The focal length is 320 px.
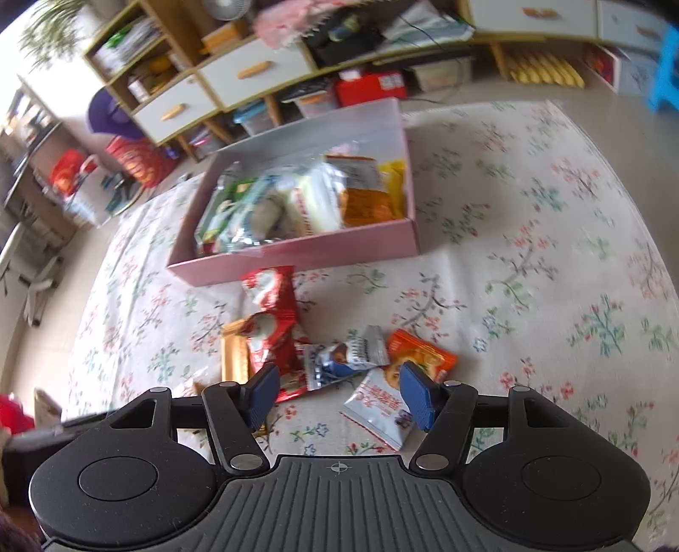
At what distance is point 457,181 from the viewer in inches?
11.10

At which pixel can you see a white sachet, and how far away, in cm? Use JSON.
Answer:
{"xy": [382, 407], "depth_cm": 20.3}

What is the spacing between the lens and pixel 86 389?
0.34 m

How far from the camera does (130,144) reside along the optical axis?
1.15 m

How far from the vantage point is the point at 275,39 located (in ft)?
2.48

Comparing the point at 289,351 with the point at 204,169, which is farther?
the point at 204,169

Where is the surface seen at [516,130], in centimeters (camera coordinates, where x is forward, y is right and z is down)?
(28.8, 20.2, -18.6)

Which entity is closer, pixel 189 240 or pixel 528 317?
pixel 528 317

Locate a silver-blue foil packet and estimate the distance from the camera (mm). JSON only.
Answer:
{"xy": [343, 356], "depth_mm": 218}

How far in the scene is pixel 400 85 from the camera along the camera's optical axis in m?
0.90

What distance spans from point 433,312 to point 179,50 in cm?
119.9

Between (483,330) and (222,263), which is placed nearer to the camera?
(483,330)

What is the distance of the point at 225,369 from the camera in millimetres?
260

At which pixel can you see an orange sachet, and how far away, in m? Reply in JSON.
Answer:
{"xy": [419, 352], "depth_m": 0.211}

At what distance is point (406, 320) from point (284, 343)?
9.2 cm

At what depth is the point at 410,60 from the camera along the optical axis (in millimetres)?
810

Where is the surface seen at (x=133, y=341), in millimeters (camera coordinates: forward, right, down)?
(341, -267, 62)

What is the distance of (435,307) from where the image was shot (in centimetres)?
23.1

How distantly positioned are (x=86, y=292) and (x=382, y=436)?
1728 millimetres

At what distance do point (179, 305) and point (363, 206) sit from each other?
23.6cm
